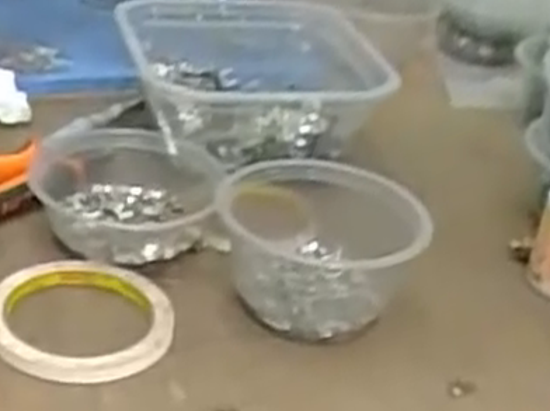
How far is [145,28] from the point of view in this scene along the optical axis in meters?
0.756

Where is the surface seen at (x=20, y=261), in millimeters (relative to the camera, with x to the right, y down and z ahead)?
(-143, 31, 596)

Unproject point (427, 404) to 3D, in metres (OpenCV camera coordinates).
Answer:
(0.078, 0.102, 0.553)

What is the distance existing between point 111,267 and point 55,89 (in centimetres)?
25.3

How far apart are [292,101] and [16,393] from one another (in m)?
0.276

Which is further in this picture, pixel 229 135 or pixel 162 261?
pixel 229 135

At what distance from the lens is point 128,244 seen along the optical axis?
0.602m

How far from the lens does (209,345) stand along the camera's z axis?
56.2 centimetres

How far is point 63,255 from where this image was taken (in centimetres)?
60.2

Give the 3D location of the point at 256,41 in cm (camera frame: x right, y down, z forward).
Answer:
(-1.5, -12.4, 81.9)

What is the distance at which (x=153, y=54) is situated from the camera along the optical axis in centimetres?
78.0

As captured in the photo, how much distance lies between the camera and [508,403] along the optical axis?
0.562 metres

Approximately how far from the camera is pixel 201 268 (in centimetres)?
62.1

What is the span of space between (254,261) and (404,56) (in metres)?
0.403

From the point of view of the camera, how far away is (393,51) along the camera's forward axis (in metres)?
0.962

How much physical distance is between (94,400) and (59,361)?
0.029 m

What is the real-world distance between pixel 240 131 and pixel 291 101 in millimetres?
40

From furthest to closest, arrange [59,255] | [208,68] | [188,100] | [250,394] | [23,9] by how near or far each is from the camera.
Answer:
[23,9] > [208,68] > [188,100] > [59,255] > [250,394]

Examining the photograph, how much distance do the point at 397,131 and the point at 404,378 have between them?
35.3cm

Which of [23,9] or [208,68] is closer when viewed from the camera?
[208,68]

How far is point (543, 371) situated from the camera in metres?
0.591

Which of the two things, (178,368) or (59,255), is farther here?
(59,255)

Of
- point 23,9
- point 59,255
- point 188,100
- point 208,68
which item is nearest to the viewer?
point 59,255
